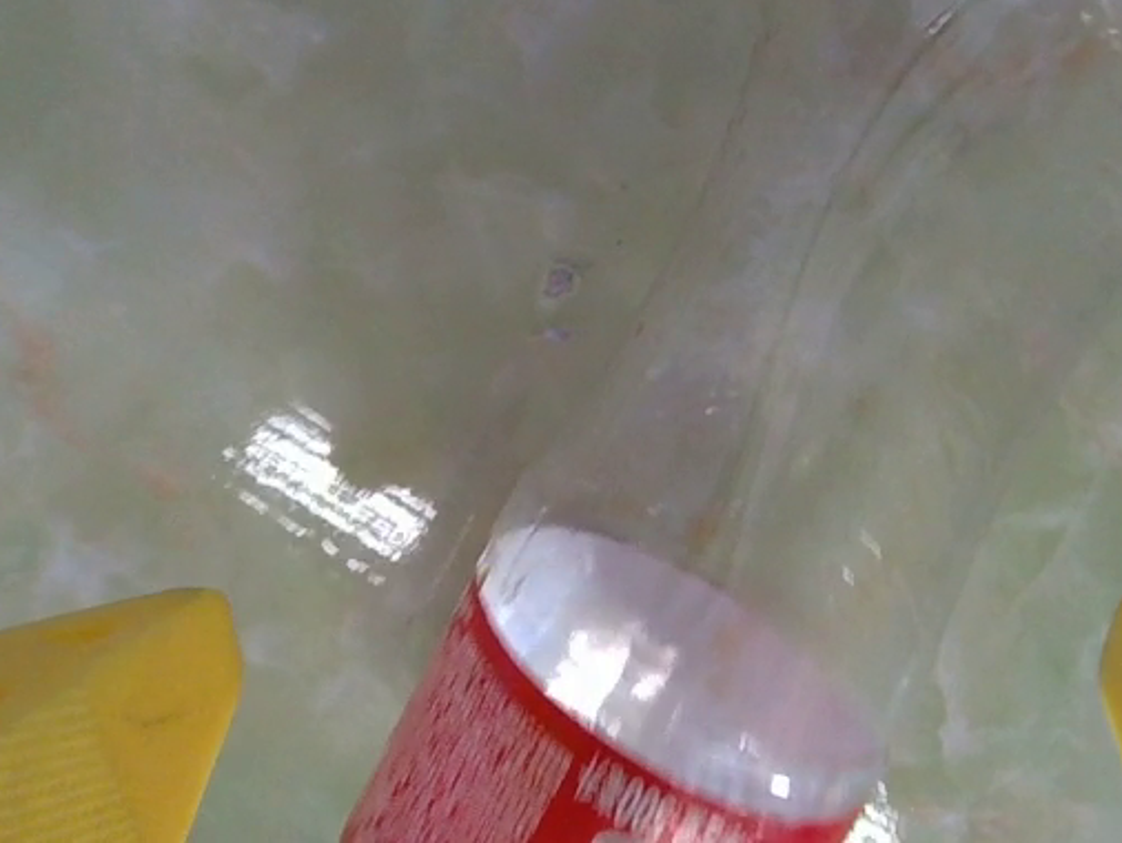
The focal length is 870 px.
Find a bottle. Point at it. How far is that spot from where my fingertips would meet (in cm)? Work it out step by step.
Where the fingertips would meet: at (668, 582), depth: about 9.5 cm
Bottle: at (908, 154), depth: about 14.6 cm
Forward = object depth - fingertip depth = 14.6 - 9.5 = 5.1 cm
Right of the fingertips: about 4.1 cm
Down from the fingertips: about -5.6 cm
Distance = sqrt(forward^2 + right^2 + down^2) = sqrt(5.1^2 + 4.1^2 + (-5.6)^2) = 8.6 cm
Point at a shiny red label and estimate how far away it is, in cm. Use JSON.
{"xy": [488, 764], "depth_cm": 10.1}
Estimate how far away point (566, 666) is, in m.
0.103
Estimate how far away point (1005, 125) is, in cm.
14.6
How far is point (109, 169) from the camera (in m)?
0.137
